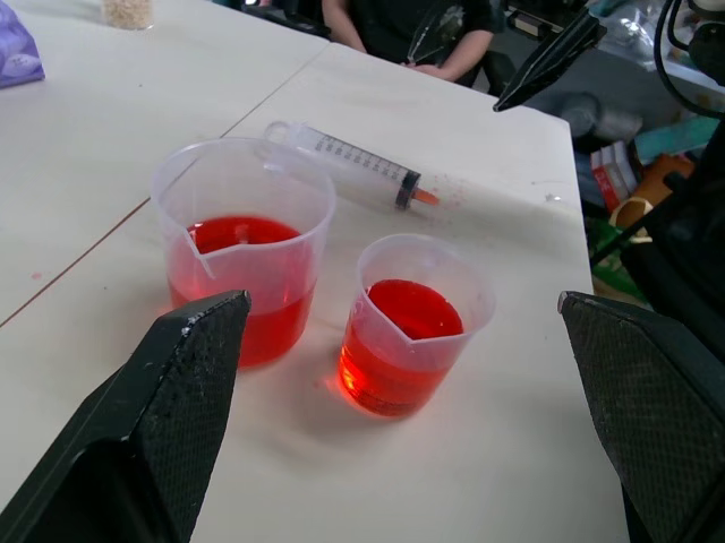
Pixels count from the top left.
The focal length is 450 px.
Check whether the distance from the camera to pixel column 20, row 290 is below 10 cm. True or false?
false

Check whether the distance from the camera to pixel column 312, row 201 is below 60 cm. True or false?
true

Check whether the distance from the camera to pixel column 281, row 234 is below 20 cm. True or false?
false

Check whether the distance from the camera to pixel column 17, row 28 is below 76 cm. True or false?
true

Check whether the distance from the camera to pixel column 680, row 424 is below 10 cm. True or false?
true

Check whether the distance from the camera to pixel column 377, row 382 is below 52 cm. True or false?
true

